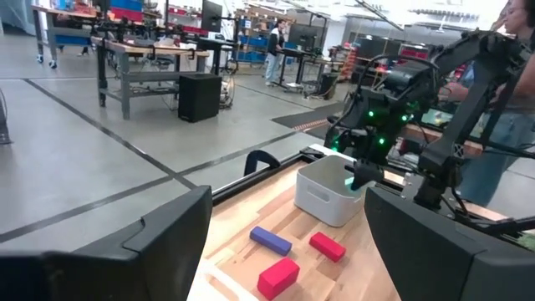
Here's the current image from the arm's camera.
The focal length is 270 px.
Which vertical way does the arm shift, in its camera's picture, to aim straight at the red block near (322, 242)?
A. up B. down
B.
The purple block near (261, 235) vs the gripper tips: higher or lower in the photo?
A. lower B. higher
A.
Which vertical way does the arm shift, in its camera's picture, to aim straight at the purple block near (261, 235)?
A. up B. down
B.
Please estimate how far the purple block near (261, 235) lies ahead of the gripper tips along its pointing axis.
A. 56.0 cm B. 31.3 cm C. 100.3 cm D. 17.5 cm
B.
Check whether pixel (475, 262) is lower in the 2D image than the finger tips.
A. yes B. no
A.
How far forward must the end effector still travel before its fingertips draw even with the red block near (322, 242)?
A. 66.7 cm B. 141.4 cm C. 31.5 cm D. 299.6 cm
C.
